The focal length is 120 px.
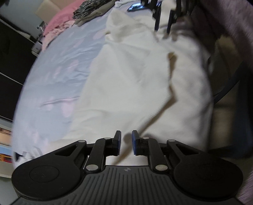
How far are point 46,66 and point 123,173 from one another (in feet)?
2.867

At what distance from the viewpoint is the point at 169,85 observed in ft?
0.609

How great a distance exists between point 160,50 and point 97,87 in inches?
6.28

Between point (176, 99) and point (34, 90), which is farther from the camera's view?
point (34, 90)

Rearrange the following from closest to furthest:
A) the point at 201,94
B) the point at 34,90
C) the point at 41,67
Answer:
the point at 201,94
the point at 34,90
the point at 41,67

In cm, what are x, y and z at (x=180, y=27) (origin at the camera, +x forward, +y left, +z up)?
(22.0, -12.5, 19.0)

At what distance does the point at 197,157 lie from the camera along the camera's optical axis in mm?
62

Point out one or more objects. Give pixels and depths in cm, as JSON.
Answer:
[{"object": "cream knitted garment", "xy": [142, 82], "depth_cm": 21.1}]

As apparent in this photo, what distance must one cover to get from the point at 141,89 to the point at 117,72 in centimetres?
7.7

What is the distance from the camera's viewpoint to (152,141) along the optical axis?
97 millimetres

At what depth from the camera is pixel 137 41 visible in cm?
25.6

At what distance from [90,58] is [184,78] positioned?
11.42 inches

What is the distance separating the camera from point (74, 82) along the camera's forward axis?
0.341 metres

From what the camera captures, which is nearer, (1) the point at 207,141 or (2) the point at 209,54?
(1) the point at 207,141

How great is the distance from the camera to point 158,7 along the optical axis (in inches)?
5.95

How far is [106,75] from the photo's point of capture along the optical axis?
261 millimetres

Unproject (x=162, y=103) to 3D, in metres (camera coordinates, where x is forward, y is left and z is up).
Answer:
(0.174, -0.052, 0.002)

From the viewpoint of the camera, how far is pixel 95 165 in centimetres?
6.2
